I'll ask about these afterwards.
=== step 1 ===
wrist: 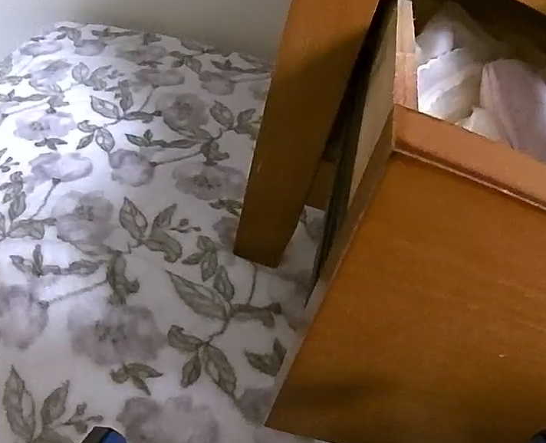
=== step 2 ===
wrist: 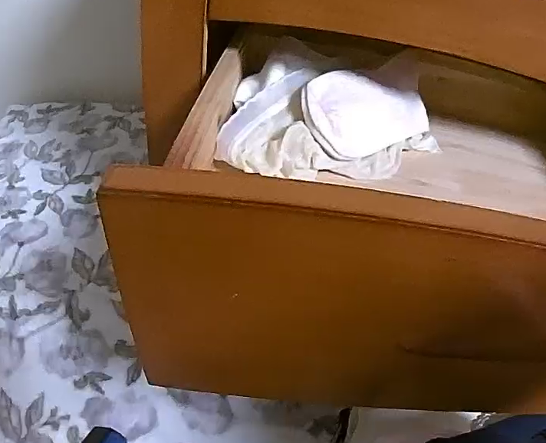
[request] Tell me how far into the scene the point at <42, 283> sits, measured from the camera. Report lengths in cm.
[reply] 45.8 cm
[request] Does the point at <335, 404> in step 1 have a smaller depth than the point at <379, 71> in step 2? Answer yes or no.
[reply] Yes
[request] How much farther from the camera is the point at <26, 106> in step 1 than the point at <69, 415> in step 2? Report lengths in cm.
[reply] 13.2 cm
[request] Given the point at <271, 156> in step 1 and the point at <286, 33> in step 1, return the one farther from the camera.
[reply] The point at <271, 156> in step 1
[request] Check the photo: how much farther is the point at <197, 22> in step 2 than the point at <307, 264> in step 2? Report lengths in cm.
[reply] 11.0 cm
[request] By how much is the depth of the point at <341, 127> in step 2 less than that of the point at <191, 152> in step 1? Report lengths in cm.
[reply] 12.4 cm
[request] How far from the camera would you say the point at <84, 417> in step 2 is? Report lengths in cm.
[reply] 35.7 cm
